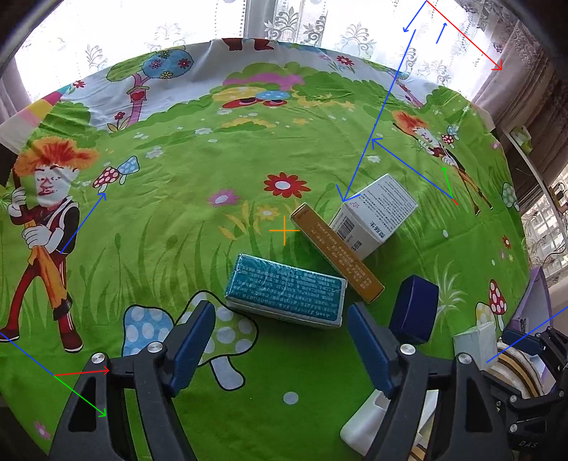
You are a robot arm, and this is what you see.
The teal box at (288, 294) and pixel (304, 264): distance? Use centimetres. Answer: roughly 4.6 centimeters
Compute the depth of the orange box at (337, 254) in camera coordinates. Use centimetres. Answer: roughly 13.7 centimeters
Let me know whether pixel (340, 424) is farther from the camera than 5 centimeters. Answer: yes
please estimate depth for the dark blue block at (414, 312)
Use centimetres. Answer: roughly 13.2 centimeters
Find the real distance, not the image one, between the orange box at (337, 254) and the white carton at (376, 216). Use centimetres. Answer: roughly 4.0 centimeters
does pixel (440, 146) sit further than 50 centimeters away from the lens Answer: no
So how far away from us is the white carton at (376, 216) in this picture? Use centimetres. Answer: roughly 14.2 centimeters
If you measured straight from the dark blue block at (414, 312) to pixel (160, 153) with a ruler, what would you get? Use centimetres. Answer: roughly 28.3 centimeters
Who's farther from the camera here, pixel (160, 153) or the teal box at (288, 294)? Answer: pixel (160, 153)
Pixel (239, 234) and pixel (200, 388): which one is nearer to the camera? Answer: pixel (200, 388)
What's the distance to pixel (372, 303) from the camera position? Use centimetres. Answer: roughly 15.7 centimeters
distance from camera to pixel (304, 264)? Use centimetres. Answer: roughly 16.4 centimeters
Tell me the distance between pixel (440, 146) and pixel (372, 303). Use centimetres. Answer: roughly 36.6 centimeters
